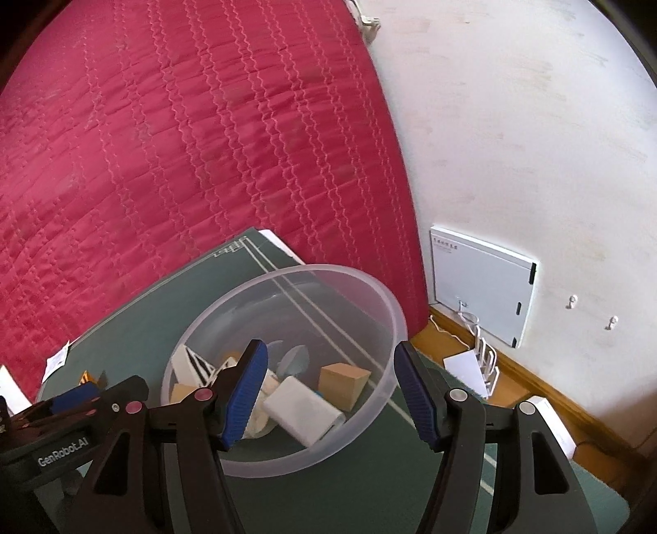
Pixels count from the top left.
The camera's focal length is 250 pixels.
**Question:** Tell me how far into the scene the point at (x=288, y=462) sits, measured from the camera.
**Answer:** 11.0 cm.

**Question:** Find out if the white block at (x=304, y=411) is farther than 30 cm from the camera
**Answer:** No.

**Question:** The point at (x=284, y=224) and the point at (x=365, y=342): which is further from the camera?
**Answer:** The point at (x=284, y=224).

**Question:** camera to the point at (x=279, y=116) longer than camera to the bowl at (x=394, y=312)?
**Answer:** Yes.

